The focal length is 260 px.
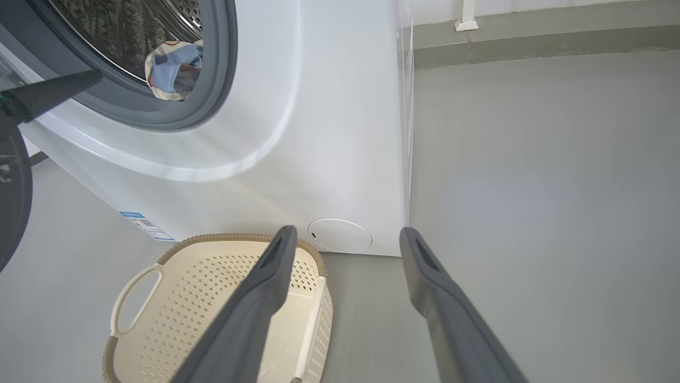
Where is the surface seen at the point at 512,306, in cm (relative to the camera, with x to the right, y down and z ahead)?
(23.7, 15.5, 34.9)

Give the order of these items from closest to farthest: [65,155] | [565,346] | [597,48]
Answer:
[565,346] < [65,155] < [597,48]

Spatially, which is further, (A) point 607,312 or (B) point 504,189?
(B) point 504,189

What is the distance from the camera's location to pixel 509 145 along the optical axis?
0.54m

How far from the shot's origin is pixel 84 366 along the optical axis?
0.43 meters

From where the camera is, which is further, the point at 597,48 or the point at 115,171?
the point at 597,48

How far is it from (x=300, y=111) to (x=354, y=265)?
28.6 cm

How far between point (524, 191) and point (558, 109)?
0.28 metres

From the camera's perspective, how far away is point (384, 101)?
0.22 meters

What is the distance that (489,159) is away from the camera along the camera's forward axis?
530mm

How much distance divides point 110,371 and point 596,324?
0.60 meters

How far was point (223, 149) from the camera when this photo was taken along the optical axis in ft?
1.08

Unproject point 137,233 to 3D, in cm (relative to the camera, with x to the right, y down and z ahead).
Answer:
(-49.4, 10.0, 62.8)

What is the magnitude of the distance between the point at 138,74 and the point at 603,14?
1.18m

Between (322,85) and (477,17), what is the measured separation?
3.090 ft

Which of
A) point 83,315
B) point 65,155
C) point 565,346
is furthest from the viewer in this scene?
point 83,315

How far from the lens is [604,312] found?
31.9cm

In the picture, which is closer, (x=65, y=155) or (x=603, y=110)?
(x=65, y=155)

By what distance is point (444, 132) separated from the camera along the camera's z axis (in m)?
0.61

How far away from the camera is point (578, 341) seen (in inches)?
12.07

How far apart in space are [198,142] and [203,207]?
13.0 centimetres

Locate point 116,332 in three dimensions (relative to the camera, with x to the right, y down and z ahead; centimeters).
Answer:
(-27.9, 17.6, 31.5)

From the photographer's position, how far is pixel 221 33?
22.1cm
